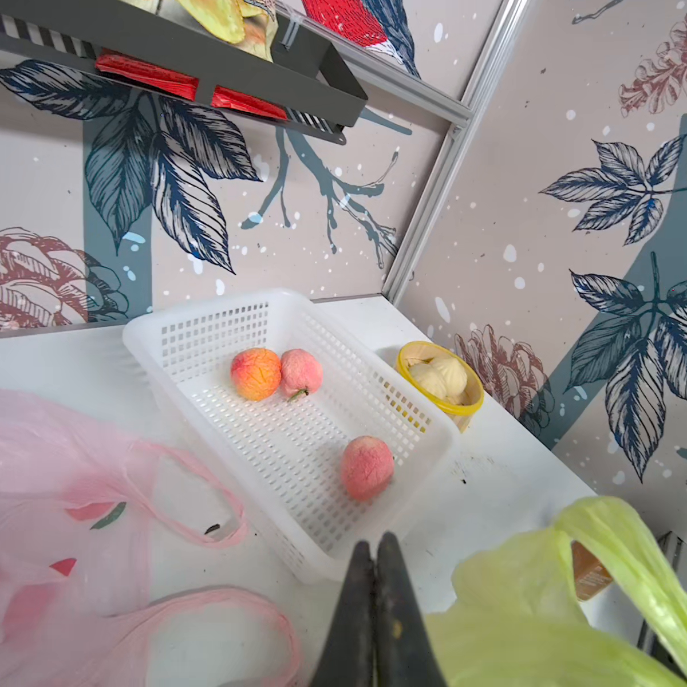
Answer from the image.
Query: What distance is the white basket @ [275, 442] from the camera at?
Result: 49.6 centimeters
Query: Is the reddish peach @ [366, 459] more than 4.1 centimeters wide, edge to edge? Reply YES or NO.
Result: YES
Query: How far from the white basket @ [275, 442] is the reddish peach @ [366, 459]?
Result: 12.6 centimeters
